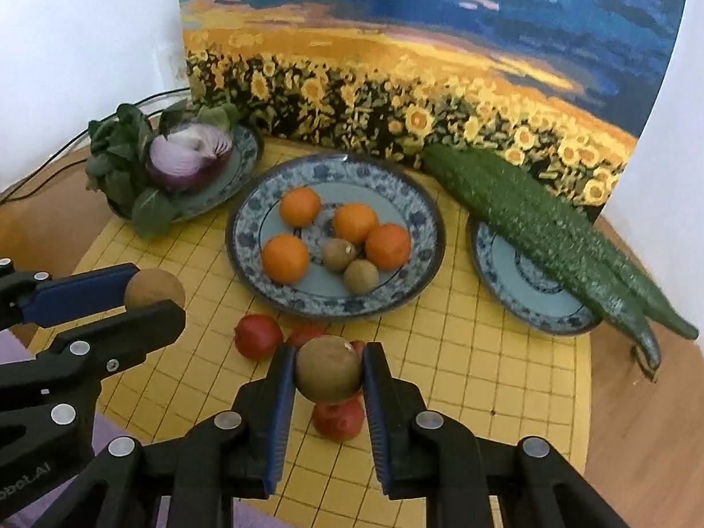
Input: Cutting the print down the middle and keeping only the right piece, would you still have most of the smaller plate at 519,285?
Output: yes
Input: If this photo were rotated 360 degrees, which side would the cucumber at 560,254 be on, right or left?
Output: right
